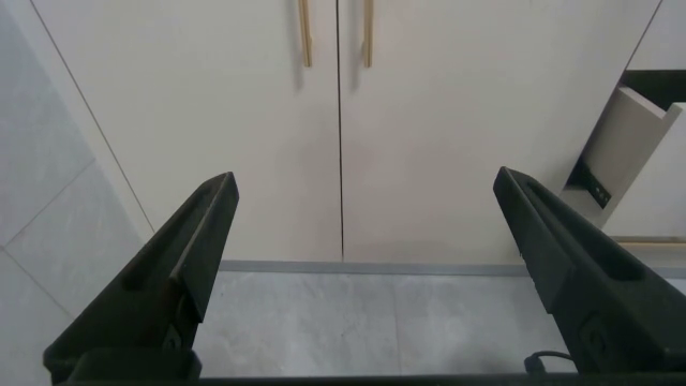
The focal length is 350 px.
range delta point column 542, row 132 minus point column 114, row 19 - 8cm
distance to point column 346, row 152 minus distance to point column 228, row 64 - 9cm
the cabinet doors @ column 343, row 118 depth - 54cm
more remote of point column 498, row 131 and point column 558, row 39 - point column 498, row 131
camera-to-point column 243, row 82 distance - 51cm
